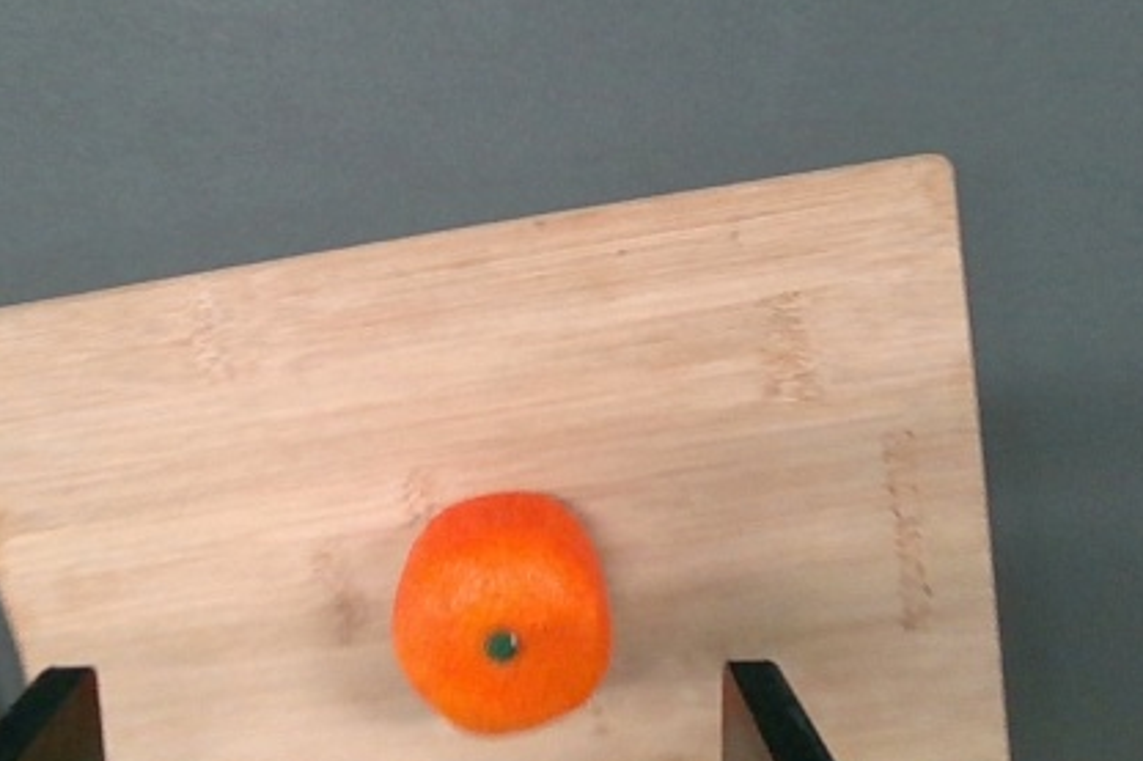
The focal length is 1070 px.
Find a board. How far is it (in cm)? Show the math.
Pixel: (210, 457)
Endpoints: (19, 653), (982, 497)
Size in the image = √((982 - 19)² + (653 - 497)²) = 976 px
Physical size ≈ 32.5 cm
Depth = focal length × physical size / size in the image = 1070 × 32.5 / 976 = 35.6 cm
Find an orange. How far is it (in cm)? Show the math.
Pixel: (504, 605)
Endpoints: (480, 499), (518, 729)
Size in the image = √((518 - 480)² + (729 - 499)²) = 233 px
Physical size ≈ 6.8 cm
Depth = focal length × physical size / size in the image = 1070 × 6.8 / 233 = 31.2 cm
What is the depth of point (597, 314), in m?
0.337
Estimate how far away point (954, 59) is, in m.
0.336
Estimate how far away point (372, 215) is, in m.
0.349
